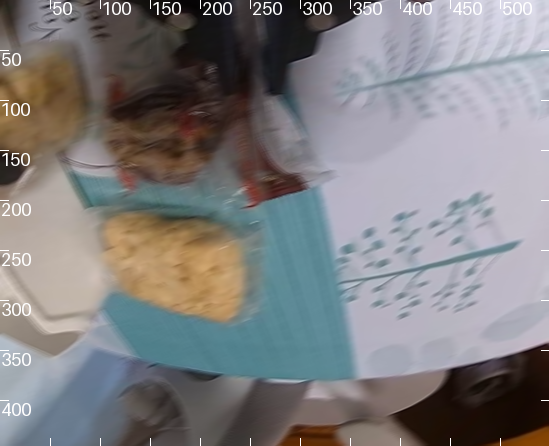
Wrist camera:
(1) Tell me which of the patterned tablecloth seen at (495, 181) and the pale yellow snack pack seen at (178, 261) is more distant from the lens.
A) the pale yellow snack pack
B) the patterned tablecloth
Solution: A
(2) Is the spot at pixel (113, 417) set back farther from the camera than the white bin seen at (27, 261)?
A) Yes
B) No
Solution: A
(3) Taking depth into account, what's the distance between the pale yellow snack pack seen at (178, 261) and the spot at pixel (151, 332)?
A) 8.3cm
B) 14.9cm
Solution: B
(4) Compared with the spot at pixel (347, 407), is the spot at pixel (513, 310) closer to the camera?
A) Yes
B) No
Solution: A
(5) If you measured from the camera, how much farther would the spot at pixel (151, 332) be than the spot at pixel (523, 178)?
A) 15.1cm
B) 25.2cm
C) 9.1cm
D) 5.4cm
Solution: A
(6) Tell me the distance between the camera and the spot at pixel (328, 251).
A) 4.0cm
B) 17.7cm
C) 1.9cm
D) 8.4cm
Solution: B
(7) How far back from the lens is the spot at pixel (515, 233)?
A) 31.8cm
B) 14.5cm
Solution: B
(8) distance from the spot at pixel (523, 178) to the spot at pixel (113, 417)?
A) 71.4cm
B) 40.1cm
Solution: A
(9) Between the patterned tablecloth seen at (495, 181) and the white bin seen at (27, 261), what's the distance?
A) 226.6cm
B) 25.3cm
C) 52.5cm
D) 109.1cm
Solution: B
